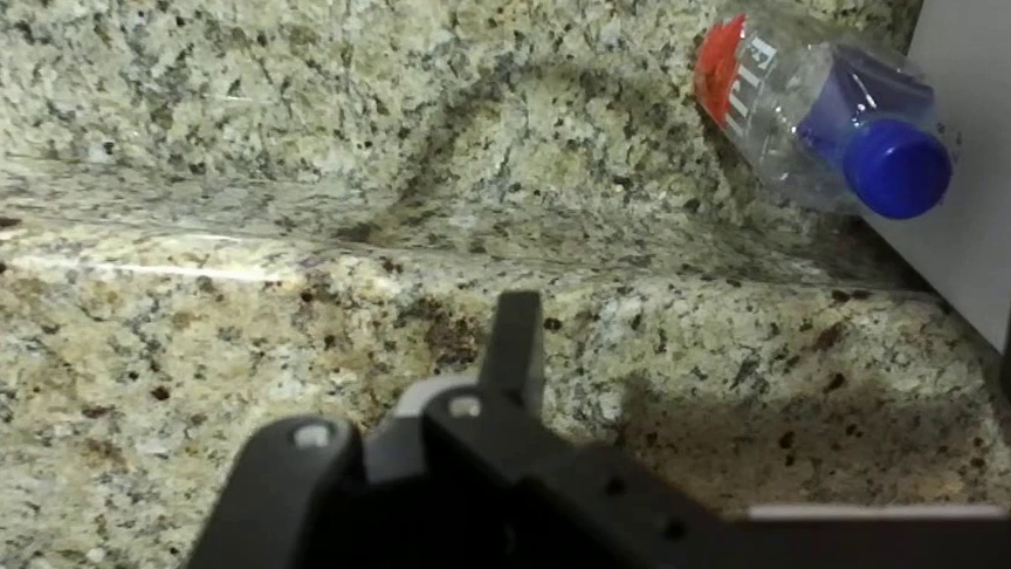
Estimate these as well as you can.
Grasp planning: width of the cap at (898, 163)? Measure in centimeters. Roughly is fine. approx. 3 cm
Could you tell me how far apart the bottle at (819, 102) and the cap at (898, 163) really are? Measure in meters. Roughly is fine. approx. 0.04 m
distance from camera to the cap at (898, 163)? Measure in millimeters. approx. 273 mm
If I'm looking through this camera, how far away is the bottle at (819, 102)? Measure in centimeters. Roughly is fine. approx. 30 cm
